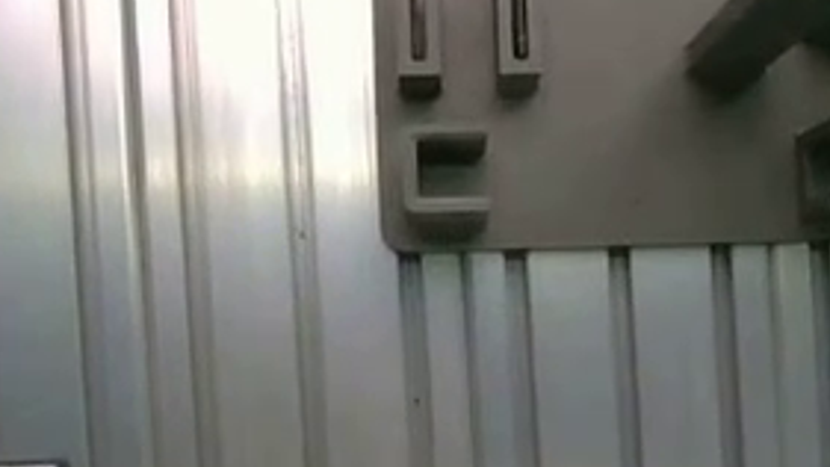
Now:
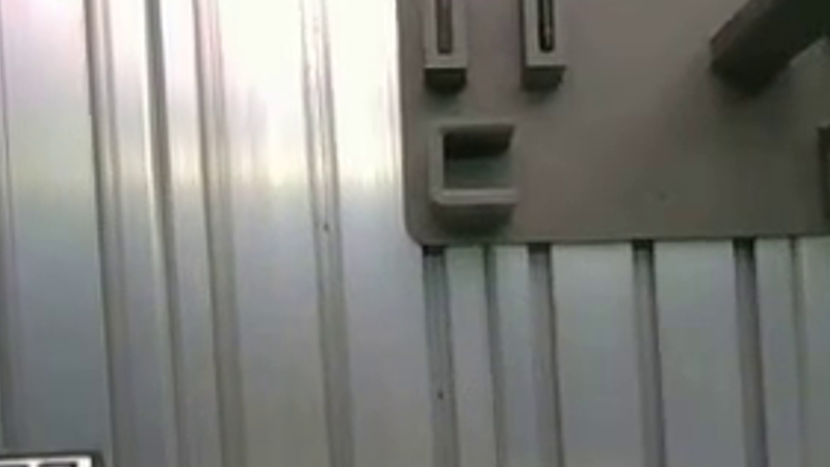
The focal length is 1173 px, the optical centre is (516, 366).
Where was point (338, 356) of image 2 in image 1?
[313, 362]
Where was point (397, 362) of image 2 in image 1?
[373, 368]
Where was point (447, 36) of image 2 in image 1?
[421, 44]
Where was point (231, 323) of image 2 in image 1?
[207, 330]
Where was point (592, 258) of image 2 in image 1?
[568, 265]
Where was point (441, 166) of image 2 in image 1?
[415, 174]
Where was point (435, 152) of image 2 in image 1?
[409, 159]
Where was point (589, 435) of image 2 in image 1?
[565, 442]
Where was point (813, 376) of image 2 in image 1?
[790, 382]
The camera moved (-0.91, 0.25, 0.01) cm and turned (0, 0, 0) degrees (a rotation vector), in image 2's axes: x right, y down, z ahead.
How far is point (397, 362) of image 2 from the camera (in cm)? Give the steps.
In image 1: (373, 368)
Lens distortion: small
With the camera's turn undone = (373, 368) rotated by (0, 0, 0) degrees = (373, 368)
Disparity in x = 373 - 397 = -24 px
Pixels from centre = 373 - 516 = -143 px
Depth = (focal length × move right - pixels from centre × move ahead) / disparity = (1173 × (-0.91) - (-143) × 0.01) / (-24) = (-1067.43 - (-1.43)) / (-24) = -1066 / (-24) = 44.4 cm
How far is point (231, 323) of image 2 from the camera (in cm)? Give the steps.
In image 1: (207, 330)
Lens distortion: small
With the camera's turn undone = (207, 330) rotated by (0, 0, 0) degrees = (207, 330)
Disparity in x = 207 - 231 = -24 px
Pixels from centre = 207 - 516 = -309 px
Depth = (focal length × move right - pixels from centre × move ahead) / disparity = (1173 × (-0.91) - (-309) × 0.01) / (-24) = (-1067.43 - (-3.09)) / (-24) = -1064.34 / (-24) = 44.3 cm
